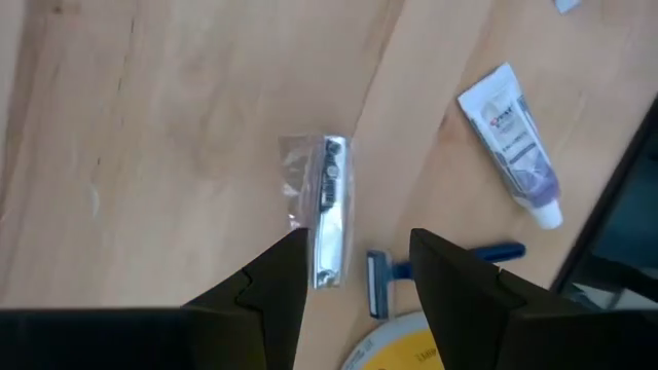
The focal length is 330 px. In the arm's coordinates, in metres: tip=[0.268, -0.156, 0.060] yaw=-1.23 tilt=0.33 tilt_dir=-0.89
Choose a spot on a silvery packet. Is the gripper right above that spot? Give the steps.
Silvery packet: pixel (321, 206)
Going straight down, the gripper lands at: (317, 201)
Error right in the picture ≈ 0.002 m
Error up in the picture ≈ -0.002 m
Picture right, in the arm's axes = (cos(yaw), sin(yaw)) = (cos(-1.23), sin(-1.23)) = (0.334, -0.942)
Picture up, in the arm's axes = (-sin(yaw), cos(yaw)) = (0.942, 0.334)
Move = error right · picture right + error up · picture up = 0.002 · (0.334, -0.942) + (-0.002) · (0.942, 0.334) = (-0.001, -0.003) m
Goal = tip + move = (0.268, -0.156) + (-0.001, -0.003) = (0.267, -0.159) m
Length of the move = √((-0.001)² + (-0.003)²) = 0.003 m
Lined up (within 0.02 m)? 0.003 < 0.02, so yes
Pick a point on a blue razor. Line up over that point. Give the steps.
Blue razor: pixel (380, 283)
Going straight down, the gripper lands at: (317, 201)
Error right in the picture ≈ 0.037 m
Error up in the picture ≈ -0.051 m
Picture right, in the arm's axes = (cos(yaw), sin(yaw)) = (cos(-1.23), sin(-1.23)) = (0.334, -0.942)
Picture up, in the arm's axes = (-sin(yaw), cos(yaw)) = (0.942, 0.334)
Move = error right · picture right + error up · picture up = 0.037 · (0.334, -0.942) + (-0.051) · (0.942, 0.334) = (-0.036, -0.052) m
Goal = tip + move = (0.268, -0.156) + (-0.036, -0.052) = (0.232, -0.208) m
Length of the move = √((-0.036)² + (-0.052)²) = 0.063 m
Lined up before the move (within 0.02 m)? 0.063 ≥ 0.02, so no
